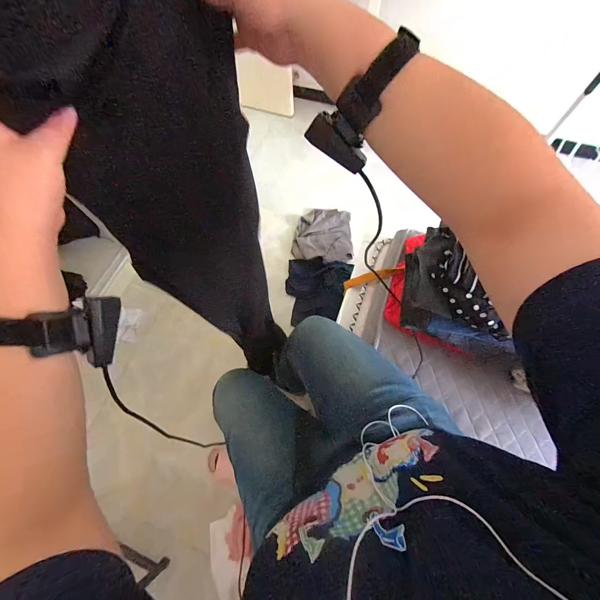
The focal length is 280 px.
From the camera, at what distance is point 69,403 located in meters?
0.248

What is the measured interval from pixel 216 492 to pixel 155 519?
0.198 m

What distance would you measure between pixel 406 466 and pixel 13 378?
0.333 m

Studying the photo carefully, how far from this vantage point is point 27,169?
0.751 feet

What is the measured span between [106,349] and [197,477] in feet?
3.120

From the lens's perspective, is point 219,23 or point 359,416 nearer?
point 219,23

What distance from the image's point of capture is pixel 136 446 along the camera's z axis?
0.986m

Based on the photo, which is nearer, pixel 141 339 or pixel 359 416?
pixel 359 416

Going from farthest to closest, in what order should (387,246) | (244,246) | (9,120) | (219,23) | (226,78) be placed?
(387,246) → (244,246) → (226,78) → (219,23) → (9,120)

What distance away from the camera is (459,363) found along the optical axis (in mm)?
709

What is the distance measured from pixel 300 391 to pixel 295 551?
1.315ft

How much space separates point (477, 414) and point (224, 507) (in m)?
0.887

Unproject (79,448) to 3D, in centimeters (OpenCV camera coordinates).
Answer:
(-19.5, 13.2, 24.8)

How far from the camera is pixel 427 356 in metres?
0.709

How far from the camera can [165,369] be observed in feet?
4.012

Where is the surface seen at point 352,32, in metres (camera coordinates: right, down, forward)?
(0.042, -0.210, 0.220)

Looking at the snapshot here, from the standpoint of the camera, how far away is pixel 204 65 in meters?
0.305

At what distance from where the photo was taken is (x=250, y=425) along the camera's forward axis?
0.633 metres

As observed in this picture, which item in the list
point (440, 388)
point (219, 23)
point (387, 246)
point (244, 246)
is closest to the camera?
point (219, 23)

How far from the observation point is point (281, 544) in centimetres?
25.9

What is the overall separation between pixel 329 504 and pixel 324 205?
4.562ft

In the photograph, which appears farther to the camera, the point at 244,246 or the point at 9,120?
the point at 244,246

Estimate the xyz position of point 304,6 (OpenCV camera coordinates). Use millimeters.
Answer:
(4, -232, 221)
